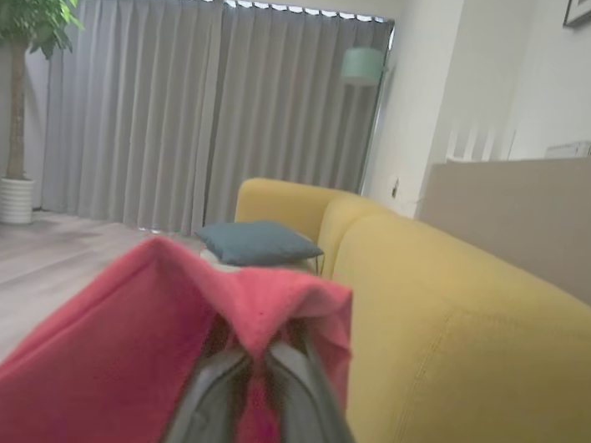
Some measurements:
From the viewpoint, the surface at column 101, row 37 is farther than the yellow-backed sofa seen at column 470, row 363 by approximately 3.20 metres.
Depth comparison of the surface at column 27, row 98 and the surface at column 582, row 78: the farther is the surface at column 27, row 98.
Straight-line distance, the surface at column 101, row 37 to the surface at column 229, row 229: 2.87 metres.
